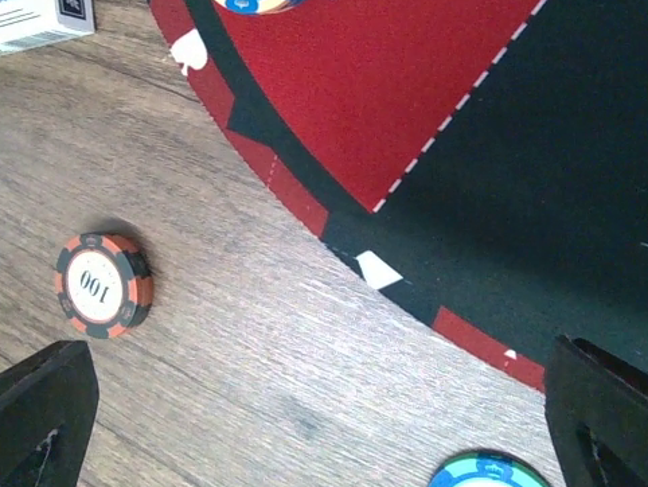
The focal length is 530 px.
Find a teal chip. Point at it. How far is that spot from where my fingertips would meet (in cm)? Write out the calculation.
Where the fingertips would meet: pixel (319, 371), depth ≈ 9.5 cm
Teal chip: pixel (491, 483), depth ≈ 15.0 cm
Ahead = object depth − fingertip depth = 15.0 − 9.5 = 5.5 cm
Right of the fingertips ≈ 5.1 cm
Down from the fingertips ≈ 5.3 cm
Total distance = √(ahead² + right² + down²) = √(5.5² + 5.1² + 5.3²) = 9.2 cm
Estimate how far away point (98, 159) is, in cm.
20.0
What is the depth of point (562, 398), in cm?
8.8
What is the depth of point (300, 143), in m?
0.164
